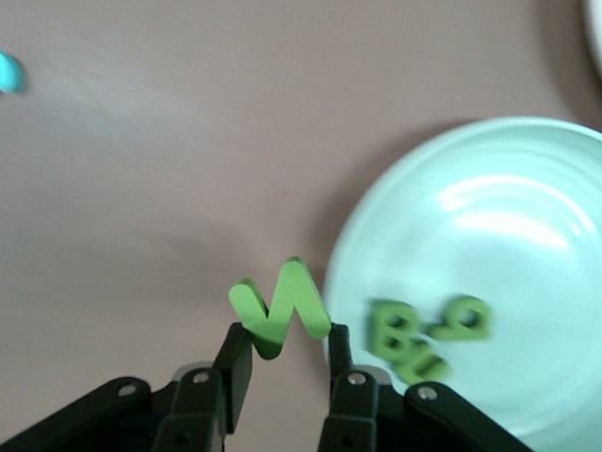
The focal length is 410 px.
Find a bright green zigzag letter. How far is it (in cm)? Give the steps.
Position in the image: (295, 292)
Opposite edges: (243, 326), (319, 292)
Size in pixels = sqrt((319 - 243)**2 + (326 - 292)**2) = 83 px
Physical size ~ 3.1 cm
Depth = focal length * physical size / size in pixels = 410 * 3.1 / 83 = 15.3 cm
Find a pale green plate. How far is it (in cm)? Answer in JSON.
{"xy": [513, 212], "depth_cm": 22.3}
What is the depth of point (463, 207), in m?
0.221
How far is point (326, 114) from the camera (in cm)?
21.7
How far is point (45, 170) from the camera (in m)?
0.212
